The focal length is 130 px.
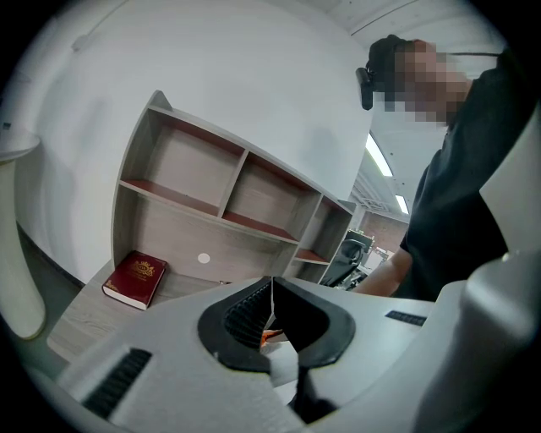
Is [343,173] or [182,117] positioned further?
[343,173]

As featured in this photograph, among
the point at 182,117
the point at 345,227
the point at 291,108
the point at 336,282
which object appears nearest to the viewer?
the point at 182,117

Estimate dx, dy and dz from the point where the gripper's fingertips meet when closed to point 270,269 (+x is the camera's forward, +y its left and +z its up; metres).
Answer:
(0.468, 0.003, -0.207)

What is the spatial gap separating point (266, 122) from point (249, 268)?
2.110 feet

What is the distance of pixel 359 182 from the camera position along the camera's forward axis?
328.6cm

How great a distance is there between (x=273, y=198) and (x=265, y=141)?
231 millimetres

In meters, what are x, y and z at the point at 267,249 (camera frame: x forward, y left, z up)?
(0.590, 0.011, -0.167)

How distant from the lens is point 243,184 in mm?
473

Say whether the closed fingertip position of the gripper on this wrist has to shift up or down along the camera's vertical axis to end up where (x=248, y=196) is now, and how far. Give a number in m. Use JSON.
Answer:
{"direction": "up", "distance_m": 0.124}

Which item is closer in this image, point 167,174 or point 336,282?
point 167,174

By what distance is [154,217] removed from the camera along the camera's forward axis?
373 millimetres

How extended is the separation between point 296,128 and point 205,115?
0.362 m

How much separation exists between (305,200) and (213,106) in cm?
50.6

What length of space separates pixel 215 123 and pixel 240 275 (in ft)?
2.127

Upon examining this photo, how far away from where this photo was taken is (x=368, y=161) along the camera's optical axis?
2391mm

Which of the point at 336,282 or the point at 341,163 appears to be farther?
the point at 336,282

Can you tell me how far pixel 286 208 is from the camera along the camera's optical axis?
0.573 m

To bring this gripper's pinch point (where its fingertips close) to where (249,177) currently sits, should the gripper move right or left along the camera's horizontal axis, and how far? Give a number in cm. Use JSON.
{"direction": "left", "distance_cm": 8.5}

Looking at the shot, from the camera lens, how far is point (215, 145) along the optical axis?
395 millimetres

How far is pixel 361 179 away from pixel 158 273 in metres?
4.334

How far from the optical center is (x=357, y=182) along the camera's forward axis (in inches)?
130.29

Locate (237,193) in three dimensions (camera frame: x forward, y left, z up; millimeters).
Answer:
(473, 125, 81)

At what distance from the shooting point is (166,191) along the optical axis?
0.332 meters

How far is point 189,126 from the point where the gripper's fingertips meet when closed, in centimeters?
40.6

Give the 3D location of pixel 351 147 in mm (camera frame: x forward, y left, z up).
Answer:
(631, -481, 397)

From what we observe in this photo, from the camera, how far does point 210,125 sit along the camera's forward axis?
36.4cm

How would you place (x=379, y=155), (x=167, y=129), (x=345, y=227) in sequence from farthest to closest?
(x=379, y=155), (x=345, y=227), (x=167, y=129)
